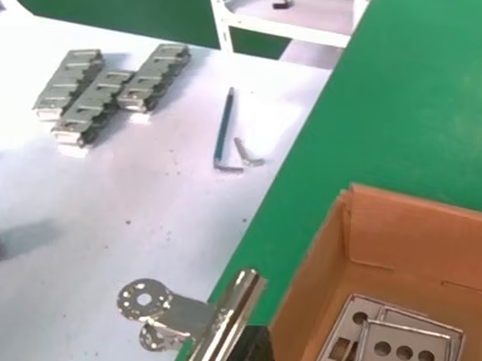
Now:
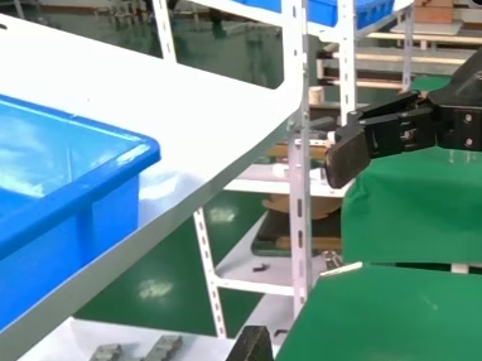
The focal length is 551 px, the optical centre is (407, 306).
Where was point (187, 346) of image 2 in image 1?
[197, 62]
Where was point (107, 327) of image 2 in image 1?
[78, 28]
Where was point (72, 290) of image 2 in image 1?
out of view
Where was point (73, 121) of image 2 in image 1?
out of view
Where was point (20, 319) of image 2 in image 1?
out of view
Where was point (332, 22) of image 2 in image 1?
out of view
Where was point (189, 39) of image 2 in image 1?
out of view
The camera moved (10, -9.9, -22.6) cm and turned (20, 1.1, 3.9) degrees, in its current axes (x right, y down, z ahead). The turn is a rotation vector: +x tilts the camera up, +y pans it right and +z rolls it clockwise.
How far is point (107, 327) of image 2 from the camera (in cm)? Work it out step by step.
Match in image 1: (78, 28)
Lens distortion: small
With the camera's turn undone = (78, 28) rotated by (-20, -1.1, -3.9) degrees = (86, 259)
Disparity in y = 259 - 327 = -68 px
Pixels from centre = 259 - 306 = -47 px
Depth = (focal length * move down - pixels from centre * move ahead) / disparity = (551 * (-9.9) - (-47) * (-22.6)) / (-68) = (-5454.9 - 1062.2) / (-68) = -6517.1 / (-68) = 95.8 cm
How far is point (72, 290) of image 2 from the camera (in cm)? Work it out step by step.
Match in image 1: out of view, so can't triangulate
Estimated depth: about 33.1 cm
